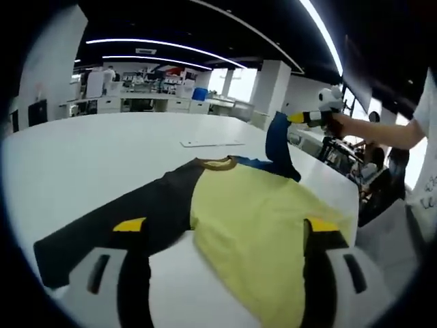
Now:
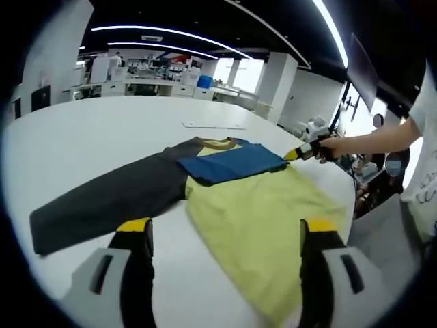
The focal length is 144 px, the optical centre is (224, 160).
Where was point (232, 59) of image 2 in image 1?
[226, 69]
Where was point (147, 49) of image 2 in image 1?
[141, 62]
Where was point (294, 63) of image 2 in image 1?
[287, 69]
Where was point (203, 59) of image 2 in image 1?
[197, 70]
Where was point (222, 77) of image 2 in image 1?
[217, 88]
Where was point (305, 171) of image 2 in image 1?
[308, 185]
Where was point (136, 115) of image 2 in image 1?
[133, 134]
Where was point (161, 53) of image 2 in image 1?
[155, 66]
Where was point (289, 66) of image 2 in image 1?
[283, 73]
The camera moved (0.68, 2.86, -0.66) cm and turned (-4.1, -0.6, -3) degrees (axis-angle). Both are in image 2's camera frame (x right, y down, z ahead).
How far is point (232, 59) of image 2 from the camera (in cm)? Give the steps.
Match in image 1: (226, 69)
Lens distortion: too large to triangulate
Estimated depth: about 569.8 cm
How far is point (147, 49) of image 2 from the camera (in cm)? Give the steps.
Match in image 1: (141, 62)
Lens distortion: too large to triangulate
Estimated depth: about 445.6 cm
